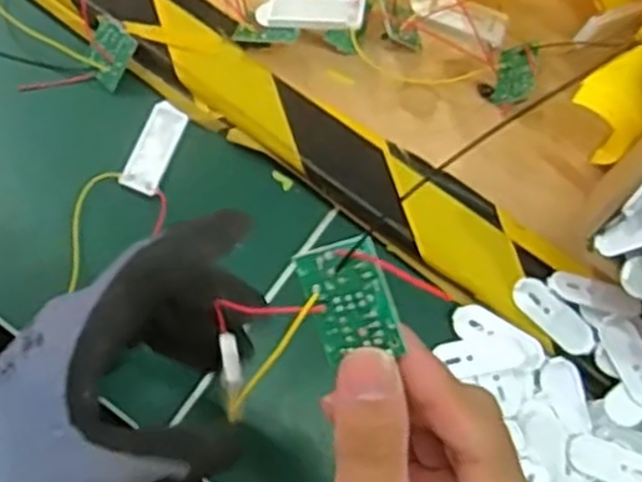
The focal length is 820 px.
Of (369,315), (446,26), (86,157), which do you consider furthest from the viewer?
(446,26)

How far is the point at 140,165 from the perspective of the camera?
444 mm

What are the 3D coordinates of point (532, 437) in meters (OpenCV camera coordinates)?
(0.109, 0.102, 0.438)

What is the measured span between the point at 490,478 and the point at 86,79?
0.326 metres

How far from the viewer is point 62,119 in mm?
450

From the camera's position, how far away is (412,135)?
47.0 cm

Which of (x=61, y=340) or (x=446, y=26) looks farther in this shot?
(x=446, y=26)

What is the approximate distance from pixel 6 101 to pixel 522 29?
11.91 inches

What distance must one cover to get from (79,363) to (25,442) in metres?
0.037

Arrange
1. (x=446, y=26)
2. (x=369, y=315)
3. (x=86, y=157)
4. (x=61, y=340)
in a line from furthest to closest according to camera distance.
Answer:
(x=446, y=26)
(x=86, y=157)
(x=61, y=340)
(x=369, y=315)

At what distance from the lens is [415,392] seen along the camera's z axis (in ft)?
0.776

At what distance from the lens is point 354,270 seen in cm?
23.1

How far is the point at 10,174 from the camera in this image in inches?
17.13

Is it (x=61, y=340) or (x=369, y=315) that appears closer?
(x=369, y=315)

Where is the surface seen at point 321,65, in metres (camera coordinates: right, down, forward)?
(-0.001, -0.099, 0.470)

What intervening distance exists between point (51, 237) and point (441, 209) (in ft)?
0.700

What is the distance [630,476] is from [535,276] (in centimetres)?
11.2

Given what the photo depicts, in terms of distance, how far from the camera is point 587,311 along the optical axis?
1.492 feet

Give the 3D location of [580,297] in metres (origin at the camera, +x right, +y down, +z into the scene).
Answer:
(0.136, 0.031, 0.454)

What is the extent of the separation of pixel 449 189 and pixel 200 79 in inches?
5.95

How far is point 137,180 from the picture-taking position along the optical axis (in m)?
0.442

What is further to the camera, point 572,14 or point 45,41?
point 572,14

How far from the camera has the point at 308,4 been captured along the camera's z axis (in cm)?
45.7
